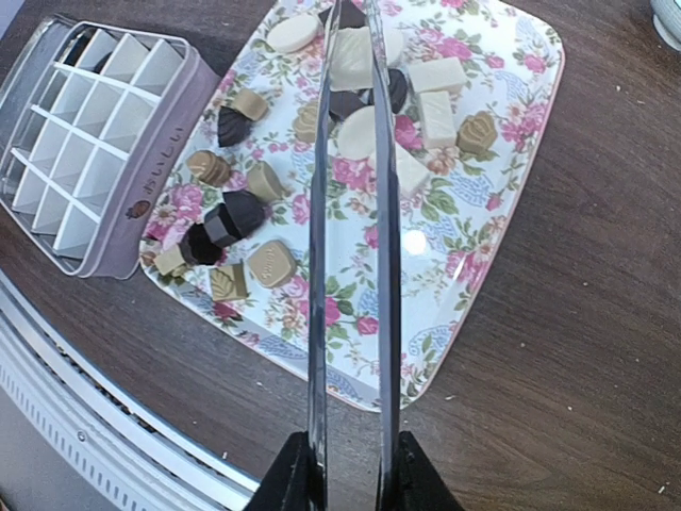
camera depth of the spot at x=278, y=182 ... 9.0 in
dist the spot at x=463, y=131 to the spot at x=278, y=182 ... 4.8 in
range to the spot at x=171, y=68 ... 9.1 in
